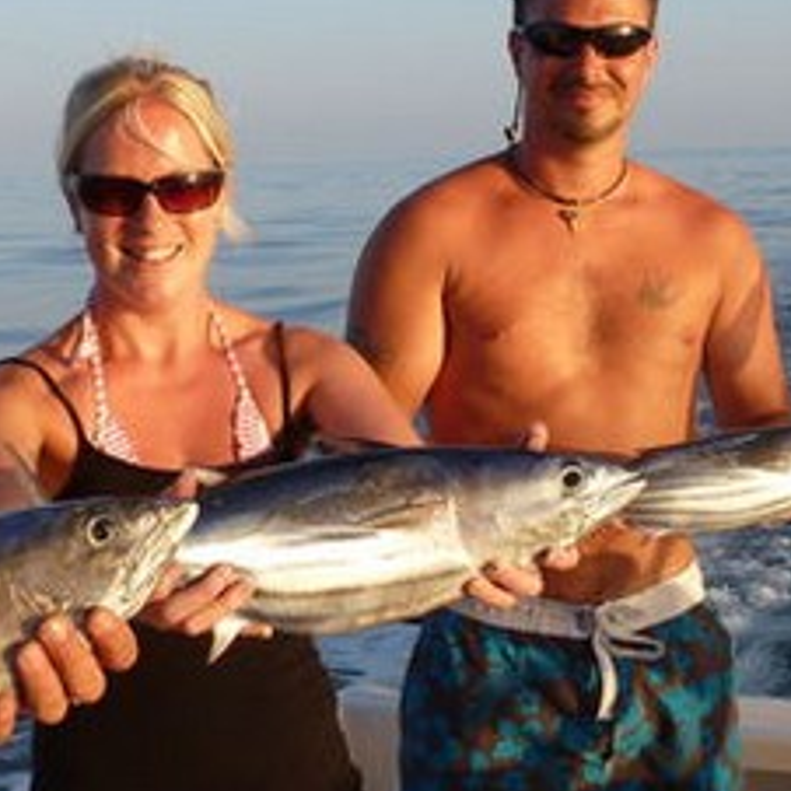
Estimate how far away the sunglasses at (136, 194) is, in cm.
175.3
